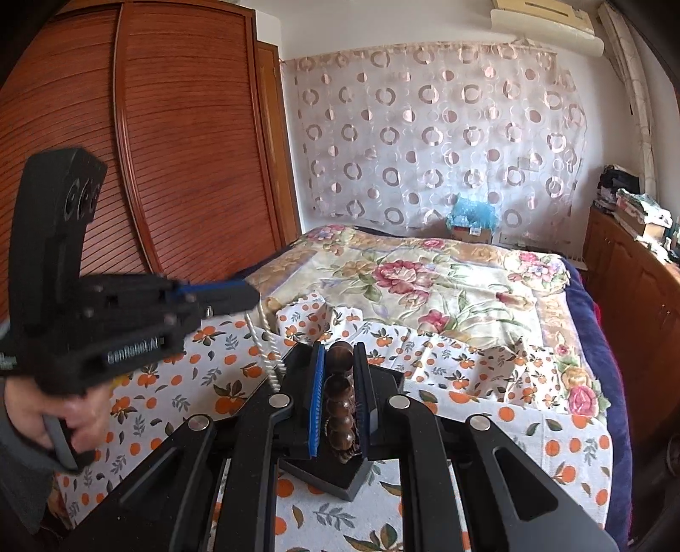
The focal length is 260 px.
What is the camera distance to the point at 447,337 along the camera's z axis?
28.16 inches

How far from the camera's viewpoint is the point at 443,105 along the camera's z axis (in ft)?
4.591

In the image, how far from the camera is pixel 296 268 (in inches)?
44.28

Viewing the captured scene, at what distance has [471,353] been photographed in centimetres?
63.7

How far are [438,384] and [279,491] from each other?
49.3 centimetres

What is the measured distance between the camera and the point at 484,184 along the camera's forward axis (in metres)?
1.589

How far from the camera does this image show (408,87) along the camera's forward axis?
1.425 metres

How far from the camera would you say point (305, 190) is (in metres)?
2.237

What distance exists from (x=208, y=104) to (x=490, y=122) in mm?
1711

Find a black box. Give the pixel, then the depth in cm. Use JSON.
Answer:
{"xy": [336, 478], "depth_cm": 16.0}

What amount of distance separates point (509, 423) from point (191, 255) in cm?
108.4

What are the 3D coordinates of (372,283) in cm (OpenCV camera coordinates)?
(13.3, -1.0, 103.5)

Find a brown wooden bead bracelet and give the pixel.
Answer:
(340, 404)

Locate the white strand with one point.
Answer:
(270, 371)

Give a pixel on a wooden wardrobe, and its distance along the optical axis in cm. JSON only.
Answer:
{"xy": [170, 149], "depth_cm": 71.9}

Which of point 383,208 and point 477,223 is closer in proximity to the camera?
point 477,223

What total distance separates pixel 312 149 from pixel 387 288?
1598mm

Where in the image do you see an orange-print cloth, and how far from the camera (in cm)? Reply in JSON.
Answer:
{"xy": [489, 404], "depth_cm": 23.9}

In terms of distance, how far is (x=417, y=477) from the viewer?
47mm

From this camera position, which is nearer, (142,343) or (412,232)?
(142,343)

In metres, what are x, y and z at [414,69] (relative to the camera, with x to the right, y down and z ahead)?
(0.537, -1.537, 1.322)

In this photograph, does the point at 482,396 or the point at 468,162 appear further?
the point at 468,162
